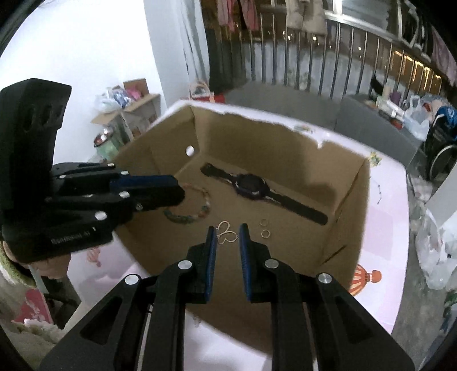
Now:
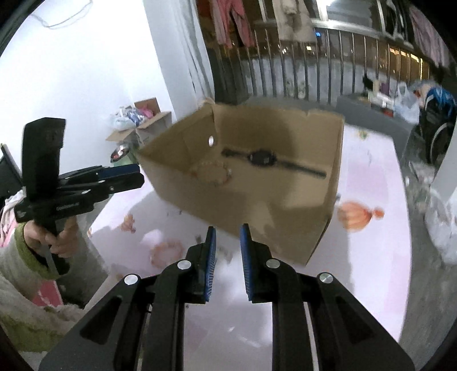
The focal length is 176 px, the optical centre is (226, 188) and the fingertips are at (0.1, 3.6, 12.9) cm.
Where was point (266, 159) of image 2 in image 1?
[256, 190]
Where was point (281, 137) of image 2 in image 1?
[279, 163]
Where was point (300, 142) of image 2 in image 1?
[302, 173]
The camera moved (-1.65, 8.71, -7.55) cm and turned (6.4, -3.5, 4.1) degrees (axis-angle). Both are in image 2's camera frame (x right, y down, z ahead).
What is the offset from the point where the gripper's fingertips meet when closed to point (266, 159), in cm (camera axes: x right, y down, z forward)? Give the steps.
Same point in image 1: (256, 190)
Lens distortion: small
With the camera's turn undone = (256, 190) rotated by (-6.4, 3.5, -4.1) degrees = (268, 207)
Shift in y = 207 - 159 = 48 px
Pixels from centre = 207 - 188 = 19 px
Depth = (focal length · move down - pixels from centre · move ahead) / shift = (176 · 8.71 - 19 · (-7.55)) / 48 = (1532.96 - (-143.45)) / 48 = 1676.41 / 48 = 34.9 cm
Right of the camera ≈ 8.1 cm
Down from the camera ≈ -6.0 cm
Offset = (right, down, depth) - fingertips = (8.1, -6.0, 34.9) - (0.1, 3.6, 12.9) = (8.0, -9.6, 22.0) cm
Is that point where the fingertips would close? no
